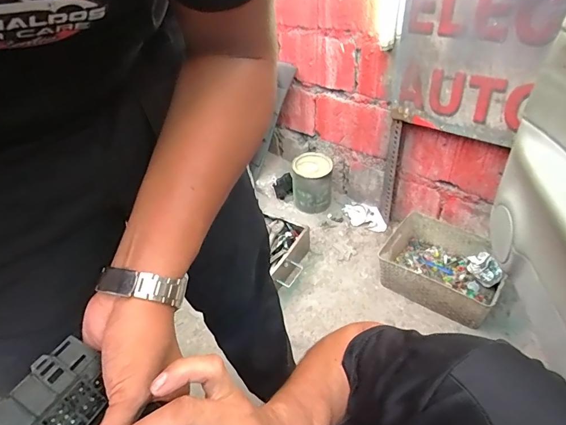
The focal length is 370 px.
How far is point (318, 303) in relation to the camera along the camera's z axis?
3.874 feet

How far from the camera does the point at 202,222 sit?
0.29m

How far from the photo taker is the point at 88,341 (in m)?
0.28

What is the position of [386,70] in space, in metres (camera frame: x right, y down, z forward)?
(0.339, -0.466, 1.181)

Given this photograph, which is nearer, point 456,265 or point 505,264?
point 505,264

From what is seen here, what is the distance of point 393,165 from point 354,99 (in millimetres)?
287

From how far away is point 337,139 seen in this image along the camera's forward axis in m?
1.51

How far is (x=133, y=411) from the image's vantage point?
0.24m

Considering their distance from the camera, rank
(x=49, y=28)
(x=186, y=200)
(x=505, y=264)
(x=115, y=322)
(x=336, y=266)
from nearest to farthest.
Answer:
(x=49, y=28)
(x=115, y=322)
(x=186, y=200)
(x=505, y=264)
(x=336, y=266)

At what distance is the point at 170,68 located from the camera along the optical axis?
1.272 ft

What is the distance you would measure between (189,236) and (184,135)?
3.24 inches

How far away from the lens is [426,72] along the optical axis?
1043 millimetres

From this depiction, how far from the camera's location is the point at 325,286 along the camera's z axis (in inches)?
48.60

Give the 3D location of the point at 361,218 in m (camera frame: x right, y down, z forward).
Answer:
(0.314, 0.024, 1.464)

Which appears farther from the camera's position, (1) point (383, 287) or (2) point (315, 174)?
(2) point (315, 174)

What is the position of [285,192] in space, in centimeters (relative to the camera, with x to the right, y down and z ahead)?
(1.0, -8.9, 156.3)

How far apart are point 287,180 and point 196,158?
129.1cm

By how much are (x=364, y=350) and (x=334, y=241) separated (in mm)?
1010

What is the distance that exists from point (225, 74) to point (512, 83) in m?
0.87

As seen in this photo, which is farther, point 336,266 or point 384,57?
point 336,266

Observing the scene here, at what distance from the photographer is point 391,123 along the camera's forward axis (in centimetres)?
123.8

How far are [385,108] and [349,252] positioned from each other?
0.52 metres

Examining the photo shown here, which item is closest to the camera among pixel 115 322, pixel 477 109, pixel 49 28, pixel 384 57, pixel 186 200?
pixel 49 28
